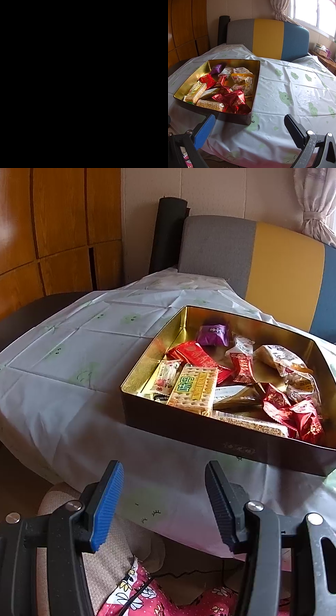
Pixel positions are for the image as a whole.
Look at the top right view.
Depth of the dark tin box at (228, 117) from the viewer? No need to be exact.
It's roughly 17 centimeters from the lens.
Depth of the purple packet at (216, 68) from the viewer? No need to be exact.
It's roughly 35 centimeters from the lens.
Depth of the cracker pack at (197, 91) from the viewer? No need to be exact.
It's roughly 23 centimeters from the lens.
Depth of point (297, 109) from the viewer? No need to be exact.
It's roughly 23 centimeters from the lens.
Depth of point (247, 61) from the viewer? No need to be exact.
It's roughly 37 centimeters from the lens.
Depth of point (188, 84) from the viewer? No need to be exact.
It's roughly 26 centimeters from the lens.
